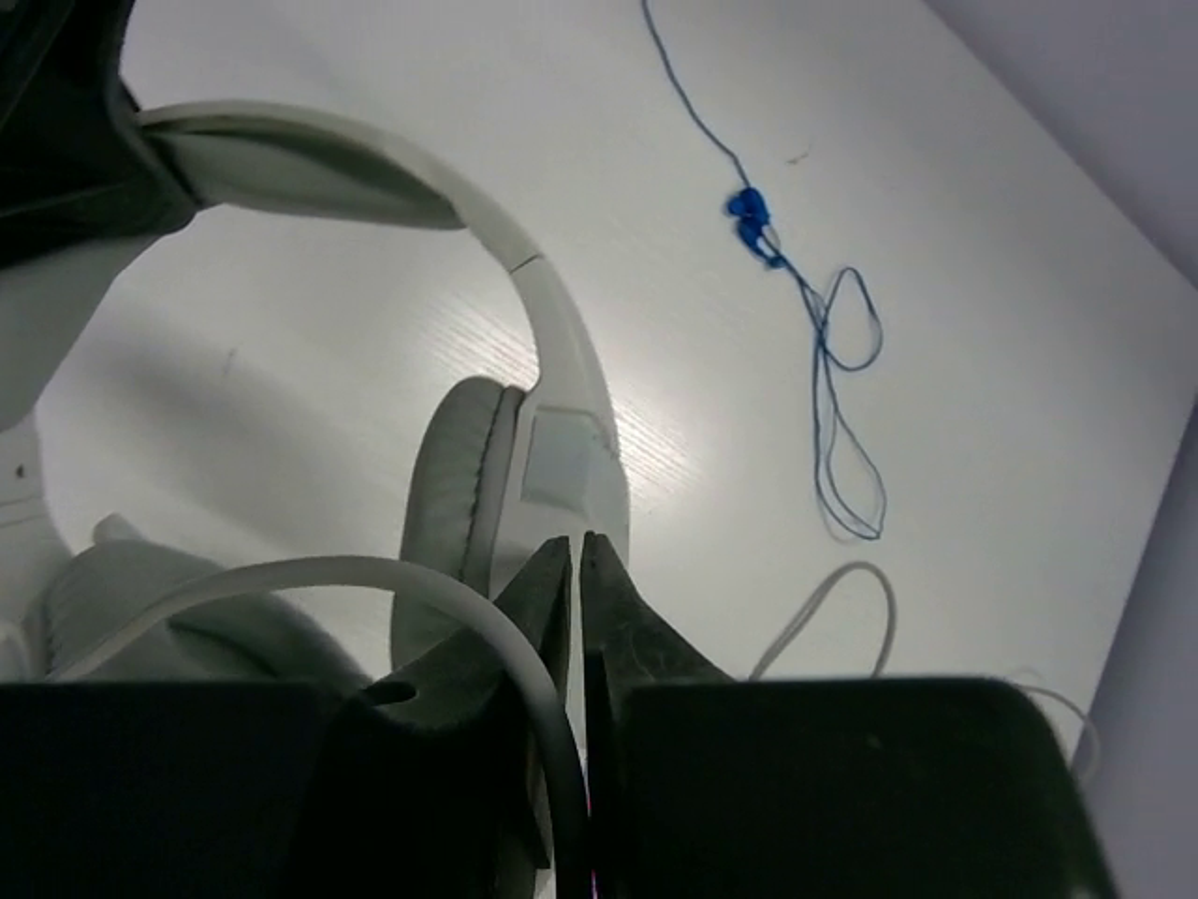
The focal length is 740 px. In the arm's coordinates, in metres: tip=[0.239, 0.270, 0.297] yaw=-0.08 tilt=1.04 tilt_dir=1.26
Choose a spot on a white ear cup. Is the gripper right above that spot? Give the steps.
White ear cup: pixel (463, 459)
Going straight down, the gripper lands at: (414, 550)
Error right in the image ≈ -0.017 m (measured in the arm's xy plane; from this camera angle, the point appears right of the landing spot)
Error up in the image ≈ 0.022 m
Image right, in the arm's axes = (cos(yaw), sin(yaw)) = (cos(-0.08), sin(-0.08)) = (0.997, -0.080)
Image up, in the arm's axes = (-sin(yaw), cos(yaw)) = (0.080, 0.997)
Move = error right × image right + error up × image up = -0.017 × (0.997, -0.080) + 0.022 × (0.080, 0.997) = (-0.015, 0.023) m
Goal = tip + move = (0.239, 0.270) + (-0.015, 0.023) = (0.224, 0.293) m
Length of the move = √((-0.015)² + 0.023²) = 0.027 m
Lined up (within 0.02 m)? 0.027 ≥ 0.02, so no
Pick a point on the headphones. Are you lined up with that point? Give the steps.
Headphones: pixel (517, 469)
Going straight down, the gripper lands at: (414, 550)
Error right in the image ≈ -0.005 m (measured in the arm's xy plane; from this camera angle, the point appears right of the landing spot)
Error up in the image ≈ 0.020 m
Image right, in the arm's axes = (cos(yaw), sin(yaw)) = (cos(-0.08), sin(-0.08)) = (0.997, -0.080)
Image up, in the arm's axes = (-sin(yaw), cos(yaw)) = (0.080, 0.997)
Move = error right × image right + error up × image up = -0.005 × (0.997, -0.080) + 0.020 × (0.080, 0.997) = (-0.003, 0.020) m
Goal = tip + move = (0.239, 0.270) + (-0.003, 0.020) = (0.236, 0.290) m
Length of the move = √((-0.003)² + 0.020²) = 0.02022 m
Lined up (within 0.02 m)? 0.02022 ≥ 0.02, so no
